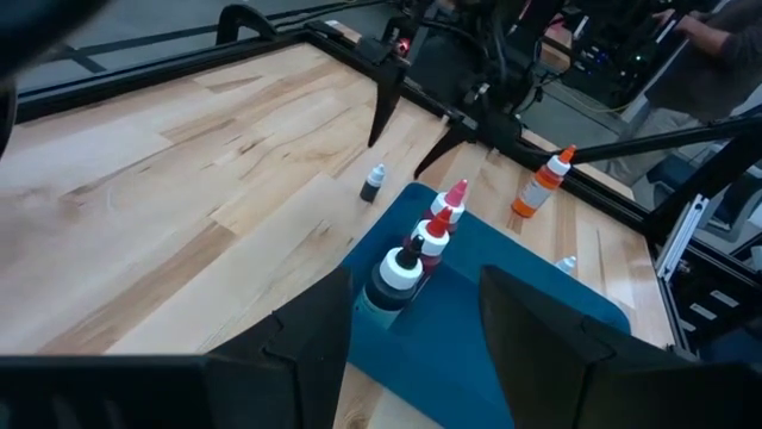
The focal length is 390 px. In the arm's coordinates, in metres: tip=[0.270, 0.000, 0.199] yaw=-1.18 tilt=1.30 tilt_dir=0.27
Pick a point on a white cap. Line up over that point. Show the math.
White cap: at (400, 278)
Spot straight below the gripper: below the image
Error right in the image ~ 0.045 m
Error up in the image ~ 0.108 m
Image right, in the arm's axes = (cos(yaw), sin(yaw)) = (cos(-1.18), sin(-1.18)) = (0.381, -0.925)
Image up, in the arm's axes = (-sin(yaw), cos(yaw)) = (0.925, 0.381)
Move = error right * image right + error up * image up = 0.045 * (0.381, -0.925) + 0.108 * (0.925, 0.381) = (0.117, 0.000) m
Goal = tip + move = (0.270, 0.000) + (0.117, 0.000) = (0.387, 0.000) m
Distance to move = sqrt(0.117**2 + 0.000**2) = 0.117 m
Lined up before the move (within 0.02 m)? 0.117 >= 0.02, so no
